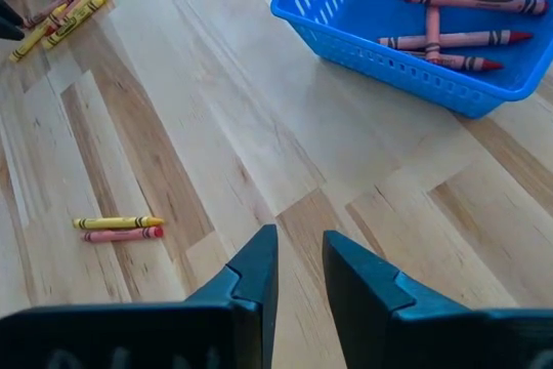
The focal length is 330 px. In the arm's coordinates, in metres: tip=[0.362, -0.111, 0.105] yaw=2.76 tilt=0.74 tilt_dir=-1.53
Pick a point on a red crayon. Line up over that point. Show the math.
Red crayon: pixel (490, 37)
Spot straight below the gripper: (356, 264)
Offset right in the image ≈ 0.095 m
Offset up in the image ≈ 0.135 m
Image right, in the arm's axes = (cos(yaw), sin(yaw)) = (cos(2.76), sin(2.76)) = (-0.928, 0.372)
Image up, in the arm's axes = (-sin(yaw), cos(yaw)) = (-0.372, -0.928)
Move = offset right × image right + offset up × image up = 0.095 × (-0.928, 0.372) + 0.135 × (-0.372, -0.928) = (-0.138, -0.090) m
Goal = tip + move = (0.362, -0.111) + (-0.138, -0.090) = (0.224, -0.201) m
Distance to move = √((-0.138)² + (-0.090)²) = 0.165 m
Lined up before the move (within 0.02 m)? 0.165 ≥ 0.02, so no
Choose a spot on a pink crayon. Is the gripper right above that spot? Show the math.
Pink crayon: pixel (153, 232)
Spot straight below the gripper: (356, 264)
Offset right in the image ≈ -0.153 m
Offset up in the image ≈ 0.028 m
Image right, in the arm's axes = (cos(yaw), sin(yaw)) = (cos(2.76), sin(2.76)) = (-0.928, 0.372)
Image up, in the arm's axes = (-sin(yaw), cos(yaw)) = (-0.372, -0.928)
Move = offset right × image right + offset up × image up = -0.153 × (-0.928, 0.372) + 0.028 × (-0.372, -0.928) = (0.132, -0.083) m
Goal = tip + move = (0.362, -0.111) + (0.132, -0.083) = (0.494, -0.194) m
Distance to move = √(0.132² + (-0.083)²) = 0.156 m
Lined up (within 0.02 m)? 0.156 ≥ 0.02, so no
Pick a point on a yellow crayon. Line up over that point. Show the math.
Yellow crayon: pixel (100, 223)
Spot straight below the gripper: (356, 264)
Offset right in the image ≈ -0.207 m
Offset up in the image ≈ 0.038 m
Image right, in the arm's axes = (cos(yaw), sin(yaw)) = (cos(2.76), sin(2.76)) = (-0.928, 0.372)
Image up, in the arm's axes = (-sin(yaw), cos(yaw)) = (-0.372, -0.928)
Move = offset right × image right + offset up × image up = -0.207 × (-0.928, 0.372) + 0.038 × (-0.372, -0.928) = (0.178, -0.112) m
Goal = tip + move = (0.362, -0.111) + (0.178, -0.112) = (0.540, -0.223) m
Distance to move = √(0.178² + (-0.112)²) = 0.210 m
Lined up before the move (within 0.02 m)? 0.210 ≥ 0.02, so no
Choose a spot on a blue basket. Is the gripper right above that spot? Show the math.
Blue basket: pixel (342, 34)
Spot straight below the gripper: (356, 264)
Offset right in the image ≈ 0.010 m (measured in the arm's xy plane; from this camera angle, the point appears left of the landing spot)
Offset up in the image ≈ 0.123 m
Image right, in the arm's axes = (cos(yaw), sin(yaw)) = (cos(2.76), sin(2.76)) = (-0.928, 0.372)
Image up, in the arm's axes = (-sin(yaw), cos(yaw)) = (-0.372, -0.928)
Move = offset right × image right + offset up × image up = 0.010 × (-0.928, 0.372) + 0.123 × (-0.372, -0.928) = (-0.055, -0.110) m
Goal = tip + move = (0.362, -0.111) + (-0.055, -0.110) = (0.307, -0.221) m
Distance to move = √((-0.055)² + (-0.110)²) = 0.123 m
Lined up (within 0.02 m)? 0.123 ≥ 0.02, so no
